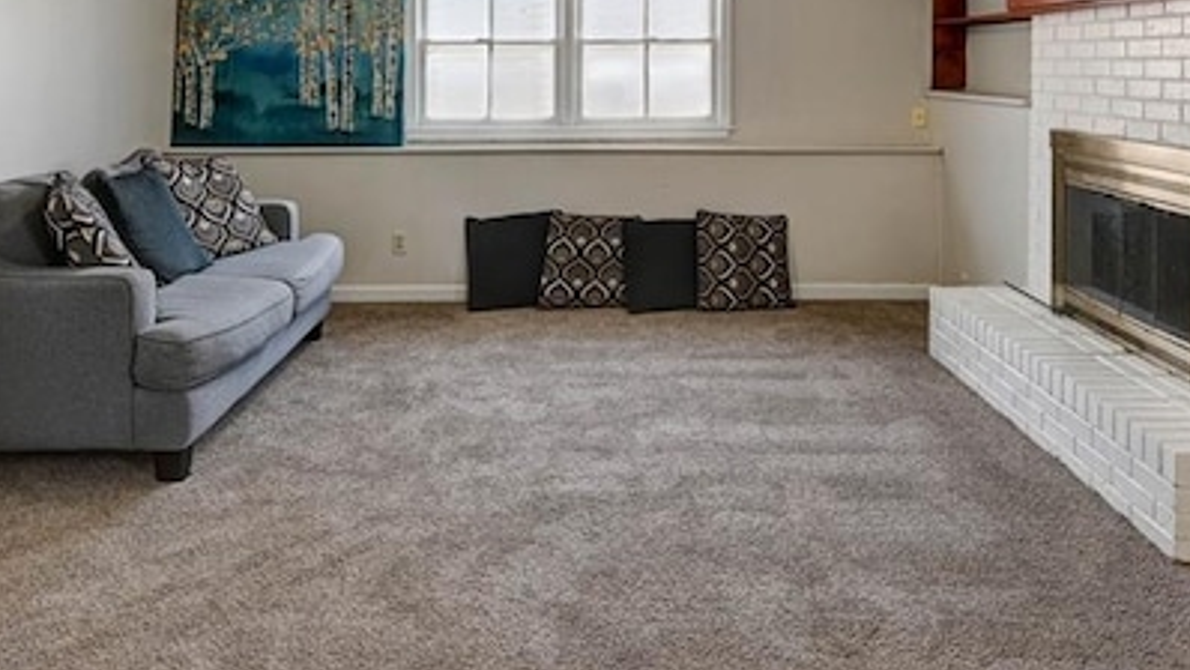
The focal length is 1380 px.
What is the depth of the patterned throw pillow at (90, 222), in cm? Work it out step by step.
Endpoints: (61, 171), (119, 267)
Actual span ~ 35.5 cm
Span in pixels = sqrt((119 - 61)**2 + (267 - 171)**2) = 112 px
Distance = focal length * actual span / span in pixels = 1380 * 35.5 / 112 = 437.4 cm
